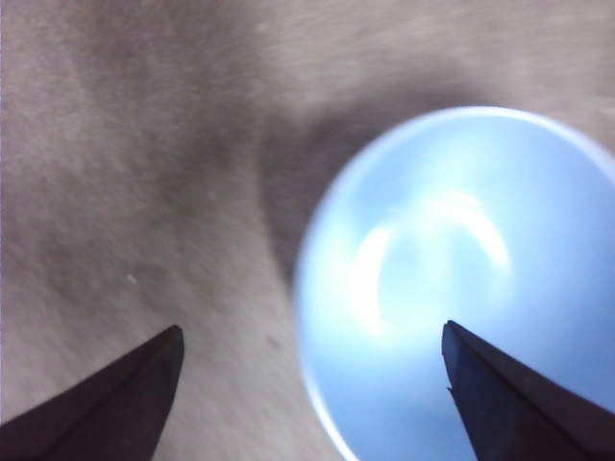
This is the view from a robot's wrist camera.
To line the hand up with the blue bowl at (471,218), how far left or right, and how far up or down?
Right 6.8 cm / up 0.9 cm.

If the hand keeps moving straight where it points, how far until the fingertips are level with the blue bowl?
About 7.7 cm.

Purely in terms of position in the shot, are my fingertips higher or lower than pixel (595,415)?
Higher.

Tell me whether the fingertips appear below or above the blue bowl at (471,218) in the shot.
Below.

